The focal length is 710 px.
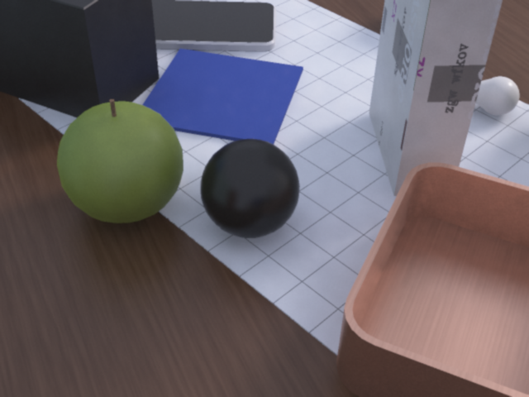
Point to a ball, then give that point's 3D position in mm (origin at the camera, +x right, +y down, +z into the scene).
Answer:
(250, 188), at (-8, -5, 375)

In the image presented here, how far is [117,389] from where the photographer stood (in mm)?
339

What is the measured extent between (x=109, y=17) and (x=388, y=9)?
178mm

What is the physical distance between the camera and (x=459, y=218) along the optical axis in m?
0.417

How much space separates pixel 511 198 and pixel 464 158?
0.278 ft

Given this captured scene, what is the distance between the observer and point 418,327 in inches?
14.33

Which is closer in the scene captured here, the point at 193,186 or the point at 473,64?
the point at 473,64

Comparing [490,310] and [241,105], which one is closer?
[490,310]

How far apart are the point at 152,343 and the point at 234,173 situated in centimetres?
9.8

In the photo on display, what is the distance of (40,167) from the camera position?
1.509ft

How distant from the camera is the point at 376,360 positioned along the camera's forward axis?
1.028 feet

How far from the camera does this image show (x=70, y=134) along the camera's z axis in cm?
39.0

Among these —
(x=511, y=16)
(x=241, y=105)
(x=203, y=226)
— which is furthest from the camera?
(x=511, y=16)

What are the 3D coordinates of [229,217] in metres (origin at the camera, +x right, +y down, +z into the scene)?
(-0.019, 0.010, 0.383)

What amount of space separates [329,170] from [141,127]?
0.134 meters

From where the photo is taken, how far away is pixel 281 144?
18.93 inches

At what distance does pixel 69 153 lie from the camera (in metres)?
0.384

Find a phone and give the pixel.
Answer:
[214, 26]

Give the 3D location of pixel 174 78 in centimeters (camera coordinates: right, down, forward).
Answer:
(-6.8, -9.1, 53.4)
